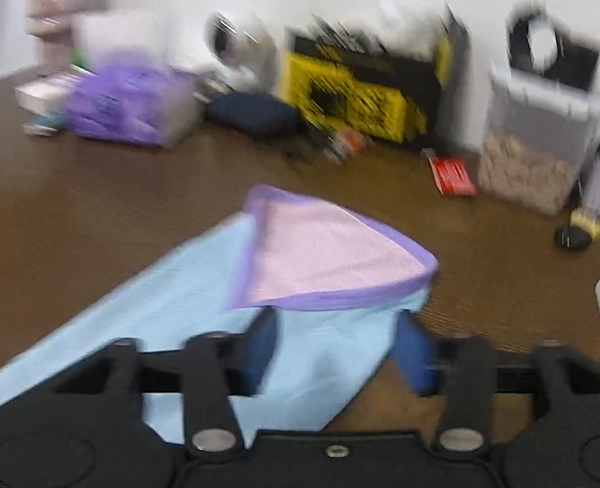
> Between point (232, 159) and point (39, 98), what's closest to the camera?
point (232, 159)
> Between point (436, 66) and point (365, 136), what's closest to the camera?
point (436, 66)
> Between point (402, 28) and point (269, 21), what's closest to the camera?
point (402, 28)
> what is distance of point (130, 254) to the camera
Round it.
roughly 29cm
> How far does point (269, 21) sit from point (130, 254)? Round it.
roughly 41cm
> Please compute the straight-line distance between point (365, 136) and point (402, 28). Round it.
roughly 13cm
